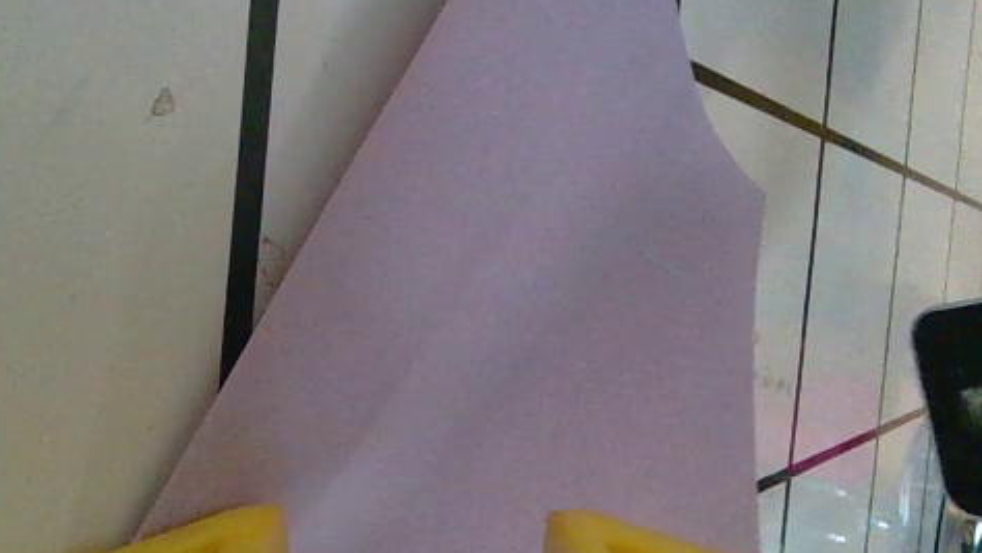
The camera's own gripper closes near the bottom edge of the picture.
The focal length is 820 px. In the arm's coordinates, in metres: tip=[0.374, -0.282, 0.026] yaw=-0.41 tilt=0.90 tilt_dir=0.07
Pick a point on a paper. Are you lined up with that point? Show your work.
Paper: pixel (502, 336)
Where the gripper would land if lowered straight down: (323, 512)
Gap right in the image ≈ 0.037 m
Gap up in the image ≈ 0.017 m
Image right, in the arm's axes = (cos(yaw), sin(yaw)) = (cos(-0.41), sin(-0.41)) = (0.917, -0.399)
Image up, in the arm's axes = (-sin(yaw), cos(yaw)) = (0.399, 0.917)
Move = gap right × image right + gap up × image up = 0.037 × (0.917, -0.399) + 0.017 × (0.399, 0.917) = (0.041, 0.001) m
Goal = tip + move = (0.374, -0.282) + (0.041, 0.001) = (0.415, -0.281) m
Distance to move = √(0.041² + 0.001²) = 0.041 m
Lined up (within 0.02 m)? 0.041 ≥ 0.02, so no
